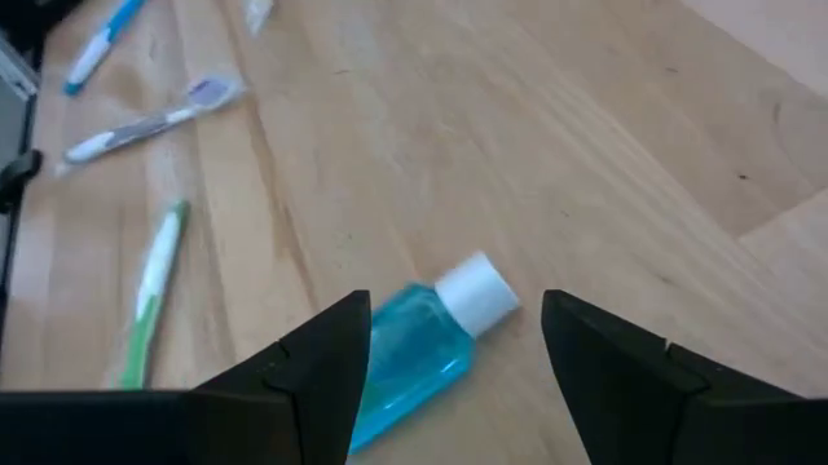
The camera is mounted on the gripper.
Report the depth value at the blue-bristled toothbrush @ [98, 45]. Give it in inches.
15.0 inches
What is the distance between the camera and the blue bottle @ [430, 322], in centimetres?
14.2 centimetres
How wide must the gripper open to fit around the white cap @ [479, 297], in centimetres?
2.0 centimetres
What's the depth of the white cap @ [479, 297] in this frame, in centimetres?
13.8 centimetres
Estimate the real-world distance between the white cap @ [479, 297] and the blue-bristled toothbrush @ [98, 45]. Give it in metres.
0.440 metres
